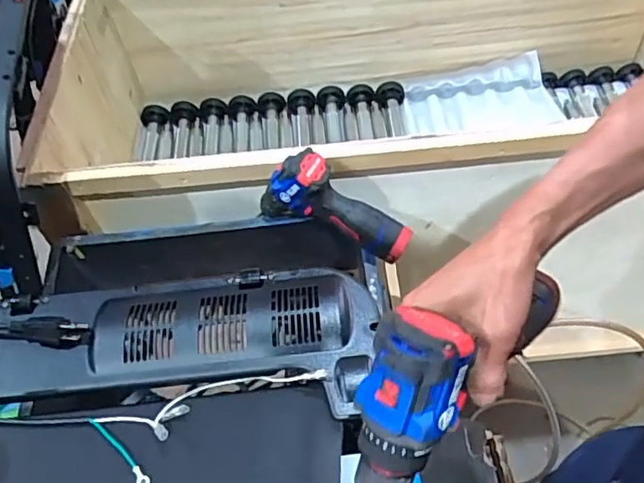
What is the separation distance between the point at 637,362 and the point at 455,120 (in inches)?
28.98

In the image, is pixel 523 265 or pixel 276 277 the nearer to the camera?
pixel 523 265

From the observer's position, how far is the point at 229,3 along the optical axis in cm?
124.8

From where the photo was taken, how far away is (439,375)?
12.81 inches

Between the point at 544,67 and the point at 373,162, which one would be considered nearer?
the point at 373,162

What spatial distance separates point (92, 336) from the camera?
55.7 centimetres

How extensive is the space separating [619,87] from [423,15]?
52.4cm

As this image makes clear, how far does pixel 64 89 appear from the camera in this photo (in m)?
0.984

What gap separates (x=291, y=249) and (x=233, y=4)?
0.648 metres

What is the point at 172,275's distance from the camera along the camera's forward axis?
35.61 inches

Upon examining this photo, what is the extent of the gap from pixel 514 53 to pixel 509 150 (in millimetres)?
709

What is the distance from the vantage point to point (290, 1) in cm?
123.7

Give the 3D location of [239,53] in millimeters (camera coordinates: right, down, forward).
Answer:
(-188, -434, 1347)

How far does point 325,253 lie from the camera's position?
2.978 feet

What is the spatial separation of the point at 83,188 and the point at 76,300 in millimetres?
294

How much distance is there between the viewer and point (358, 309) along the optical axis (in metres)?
0.540

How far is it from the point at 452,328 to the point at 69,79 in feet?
2.958

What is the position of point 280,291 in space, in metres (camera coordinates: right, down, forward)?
(-0.039, 0.050, 0.558)

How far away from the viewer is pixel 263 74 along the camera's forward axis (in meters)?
1.389

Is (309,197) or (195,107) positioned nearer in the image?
(309,197)

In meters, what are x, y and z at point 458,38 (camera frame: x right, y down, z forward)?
(0.327, -0.481, 1.355)

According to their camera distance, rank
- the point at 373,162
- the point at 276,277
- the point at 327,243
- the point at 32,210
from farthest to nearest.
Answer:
the point at 327,243 → the point at 373,162 → the point at 32,210 → the point at 276,277

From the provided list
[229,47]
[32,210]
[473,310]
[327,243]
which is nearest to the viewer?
[473,310]
